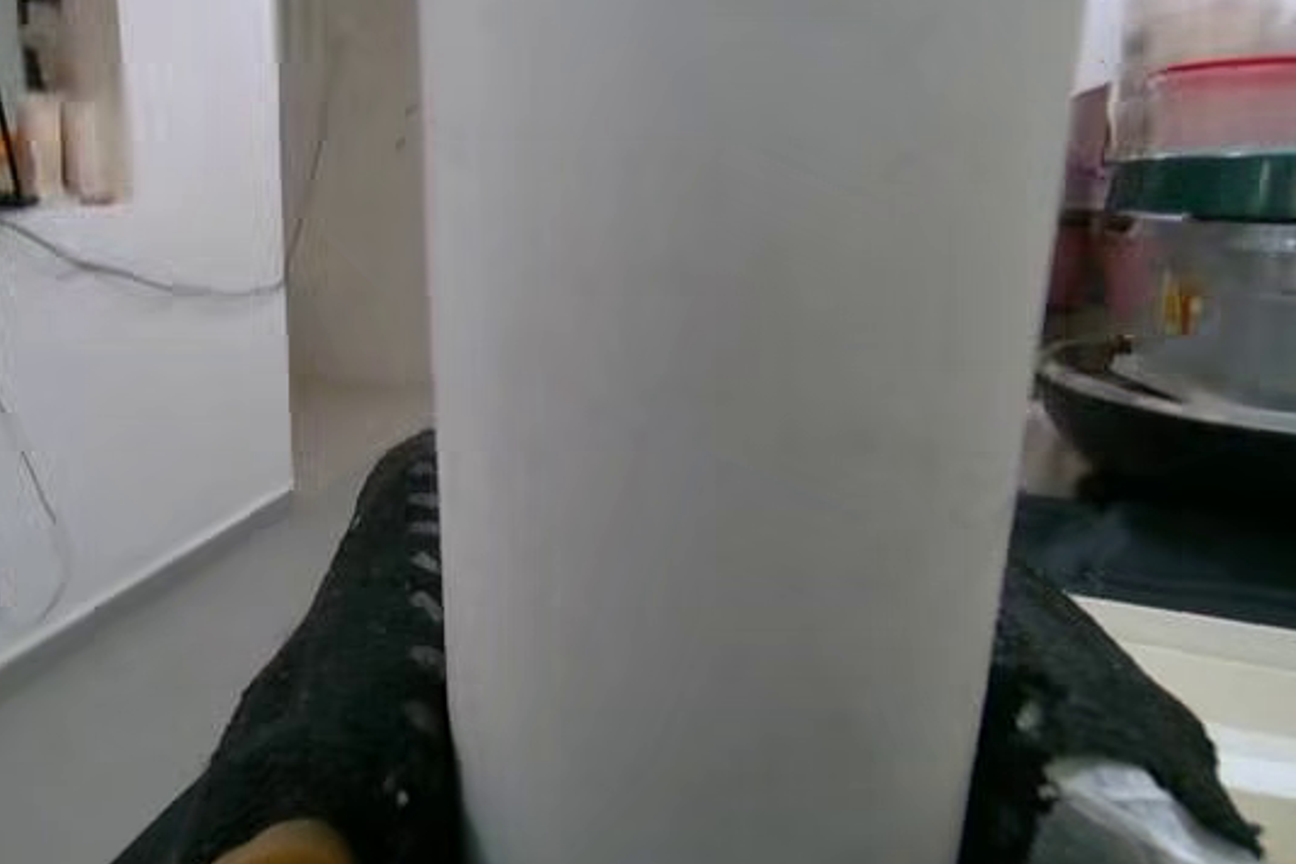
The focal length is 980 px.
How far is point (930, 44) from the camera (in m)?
0.053
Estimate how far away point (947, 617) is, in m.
0.056
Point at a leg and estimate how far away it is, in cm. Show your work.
Pixel: (741, 416)
Edge pixels: (435, 412), (1022, 412)
Size in pixels = 1022 - 435 = 587 px
Physical size ≈ 3.5 cm
Distance from the camera = focal length * physical size / size in pixels = 980 * 3.5 / 587 = 5.8 cm
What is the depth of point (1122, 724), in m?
0.060
